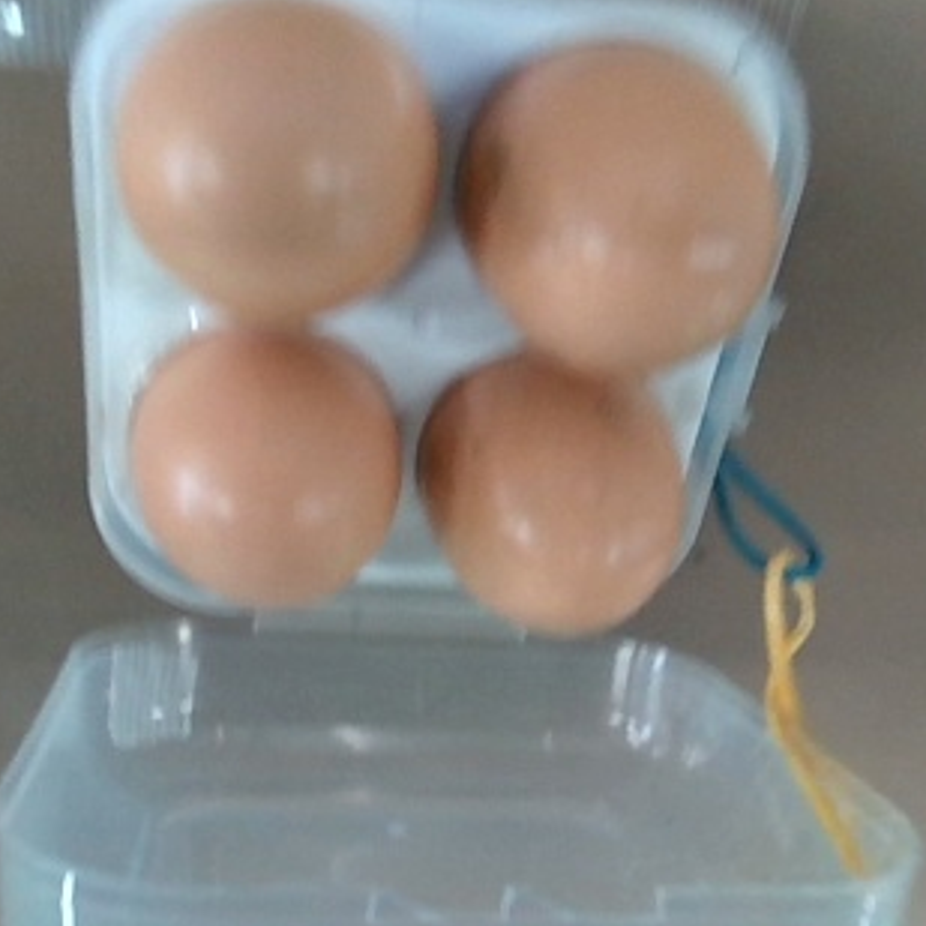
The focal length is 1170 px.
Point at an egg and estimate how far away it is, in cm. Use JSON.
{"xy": [621, 217], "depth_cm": 15.2}
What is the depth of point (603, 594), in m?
0.184
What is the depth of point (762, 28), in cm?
19.4
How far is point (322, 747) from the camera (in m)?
0.237
